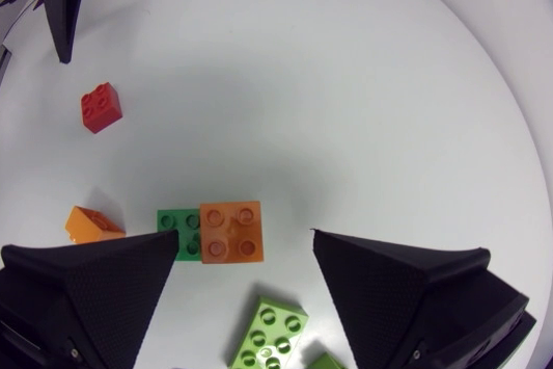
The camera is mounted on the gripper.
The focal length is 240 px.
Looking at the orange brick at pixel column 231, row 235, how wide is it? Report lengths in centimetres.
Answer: Approximately 3.0 centimetres
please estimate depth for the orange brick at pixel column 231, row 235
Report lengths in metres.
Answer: Approximately 0.115 metres
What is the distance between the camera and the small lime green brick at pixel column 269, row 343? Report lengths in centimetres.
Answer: Approximately 11.5 centimetres
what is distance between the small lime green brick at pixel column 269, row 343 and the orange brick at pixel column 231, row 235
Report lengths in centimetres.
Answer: Approximately 7.4 centimetres
